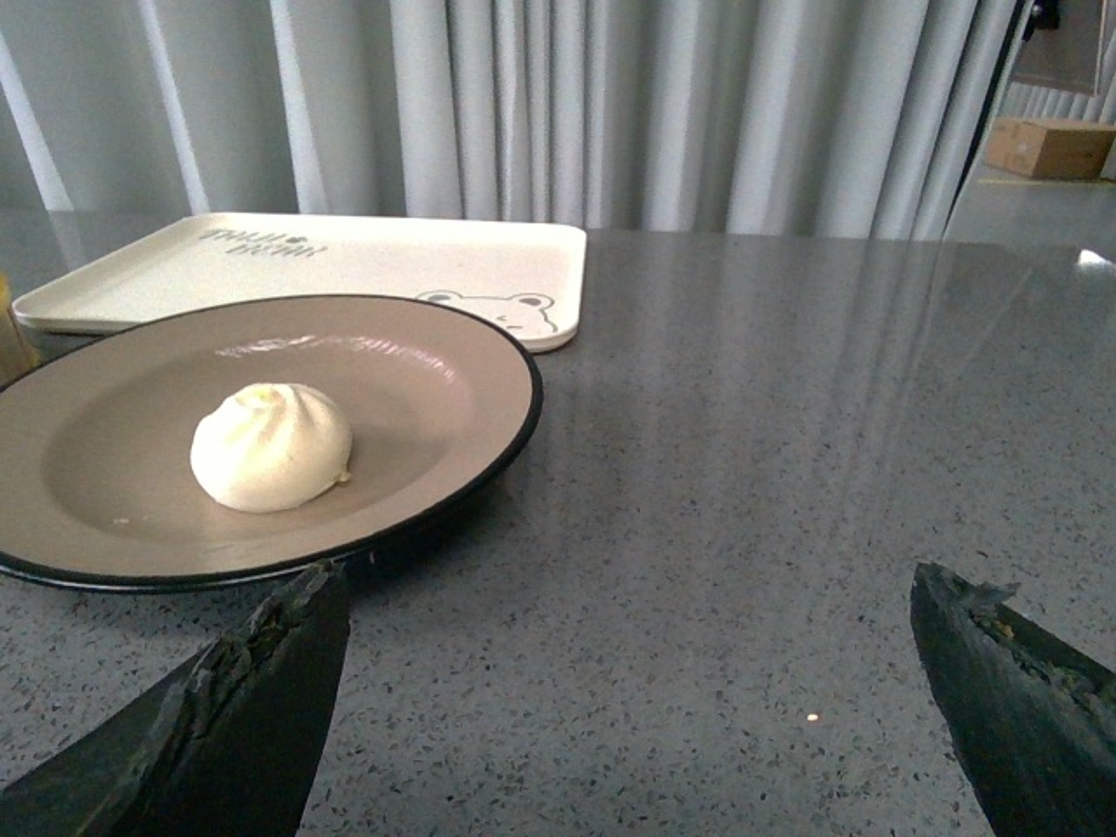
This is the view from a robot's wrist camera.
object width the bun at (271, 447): 6 cm
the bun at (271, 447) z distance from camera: 25 cm
